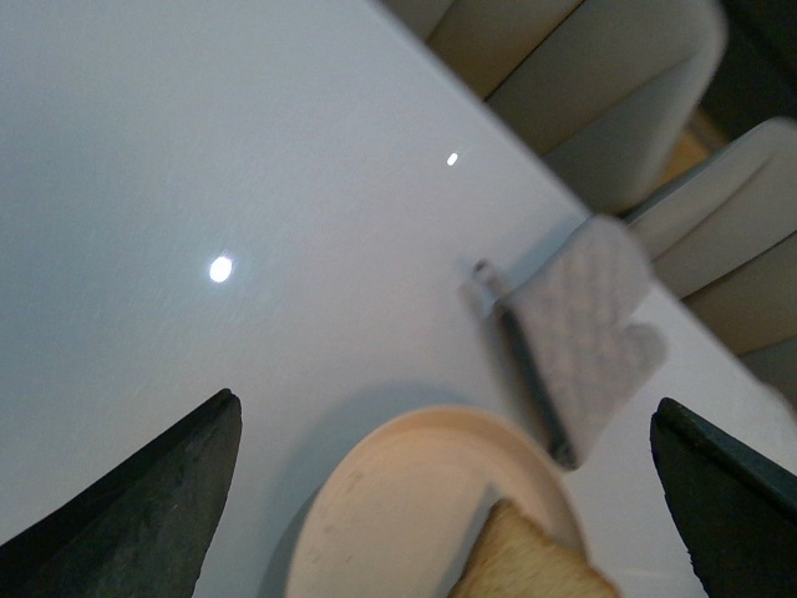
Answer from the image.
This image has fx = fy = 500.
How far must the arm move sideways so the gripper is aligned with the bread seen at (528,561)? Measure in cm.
right 7.5 centimetres

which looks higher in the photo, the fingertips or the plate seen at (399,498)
the fingertips

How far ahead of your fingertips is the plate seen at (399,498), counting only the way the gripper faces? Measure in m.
~0.131 metres

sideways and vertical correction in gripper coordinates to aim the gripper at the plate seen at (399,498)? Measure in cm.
left 0.8 centimetres, then down 19.0 centimetres

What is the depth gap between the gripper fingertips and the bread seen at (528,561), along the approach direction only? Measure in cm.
~11.5 centimetres

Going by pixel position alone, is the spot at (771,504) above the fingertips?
no

